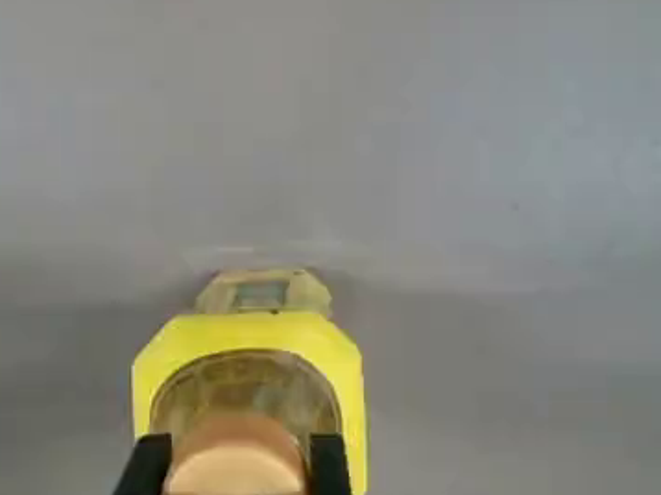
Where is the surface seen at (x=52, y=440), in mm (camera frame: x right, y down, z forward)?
(-138, 96, 351)

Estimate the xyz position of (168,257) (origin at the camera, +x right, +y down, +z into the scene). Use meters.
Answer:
(-0.080, 0.005, 0.350)

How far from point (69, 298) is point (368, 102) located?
0.177m

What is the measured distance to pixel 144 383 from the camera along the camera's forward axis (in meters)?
0.177

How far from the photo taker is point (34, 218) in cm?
34.6

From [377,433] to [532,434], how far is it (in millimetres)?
76

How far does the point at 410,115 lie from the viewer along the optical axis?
13.89 inches

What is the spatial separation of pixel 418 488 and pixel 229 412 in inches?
9.65

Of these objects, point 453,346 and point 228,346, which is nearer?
point 228,346

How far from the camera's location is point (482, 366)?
359 mm

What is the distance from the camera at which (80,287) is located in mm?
348

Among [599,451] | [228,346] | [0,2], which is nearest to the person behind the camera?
[228,346]

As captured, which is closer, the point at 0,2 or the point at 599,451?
the point at 0,2

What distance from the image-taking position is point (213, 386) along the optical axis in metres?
0.161

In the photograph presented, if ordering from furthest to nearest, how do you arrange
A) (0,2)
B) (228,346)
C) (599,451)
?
(599,451)
(0,2)
(228,346)

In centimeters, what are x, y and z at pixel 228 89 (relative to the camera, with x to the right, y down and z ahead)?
(-5.1, -7.8, 34.8)

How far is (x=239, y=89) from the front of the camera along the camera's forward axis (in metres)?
0.348

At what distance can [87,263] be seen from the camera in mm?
348

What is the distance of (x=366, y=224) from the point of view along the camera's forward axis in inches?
13.92

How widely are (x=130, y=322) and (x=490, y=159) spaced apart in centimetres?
19.5

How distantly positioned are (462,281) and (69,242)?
19.5cm

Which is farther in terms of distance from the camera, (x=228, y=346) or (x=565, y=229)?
(x=565, y=229)

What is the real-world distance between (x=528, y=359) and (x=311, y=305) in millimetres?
138
